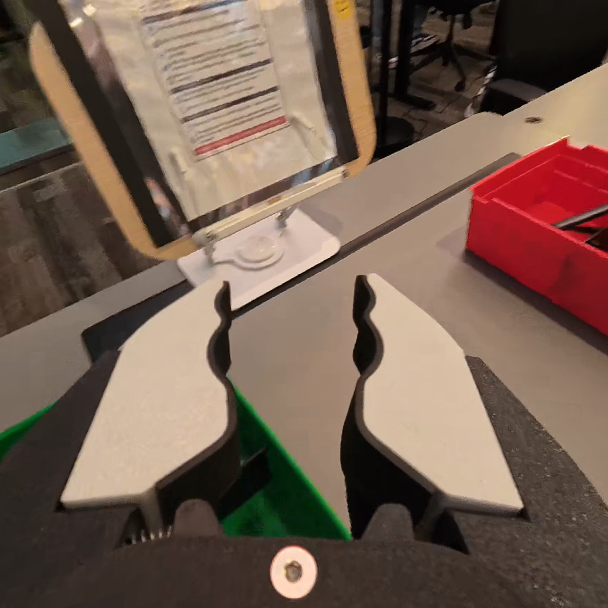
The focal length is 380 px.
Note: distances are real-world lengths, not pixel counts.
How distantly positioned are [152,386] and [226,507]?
0.315 meters

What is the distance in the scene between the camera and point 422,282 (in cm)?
54.1

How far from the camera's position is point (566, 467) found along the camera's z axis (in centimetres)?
6.8

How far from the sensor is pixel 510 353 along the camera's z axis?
0.455 metres

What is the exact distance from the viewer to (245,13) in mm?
379

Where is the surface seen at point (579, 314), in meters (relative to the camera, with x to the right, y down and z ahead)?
(0.339, 0.013, 0.473)

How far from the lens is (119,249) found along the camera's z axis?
1807mm

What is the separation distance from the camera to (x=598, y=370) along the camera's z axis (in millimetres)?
432

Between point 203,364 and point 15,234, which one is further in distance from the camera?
point 15,234

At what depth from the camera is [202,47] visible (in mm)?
369

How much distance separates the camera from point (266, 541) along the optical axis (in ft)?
0.172

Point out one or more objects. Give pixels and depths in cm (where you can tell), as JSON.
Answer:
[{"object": "green bin", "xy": [286, 480]}, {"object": "clear sign holder", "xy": [208, 58]}, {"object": "grey table", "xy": [294, 362], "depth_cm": 46.5}]

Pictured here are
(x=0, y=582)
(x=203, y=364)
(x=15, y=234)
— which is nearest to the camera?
(x=0, y=582)

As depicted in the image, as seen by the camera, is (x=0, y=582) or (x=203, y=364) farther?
(x=203, y=364)

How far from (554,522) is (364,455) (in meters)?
0.030

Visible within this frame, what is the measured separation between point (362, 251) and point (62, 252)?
5.819 feet

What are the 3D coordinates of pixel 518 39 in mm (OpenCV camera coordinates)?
(689, -848, 1237)

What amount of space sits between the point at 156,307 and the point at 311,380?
255 millimetres
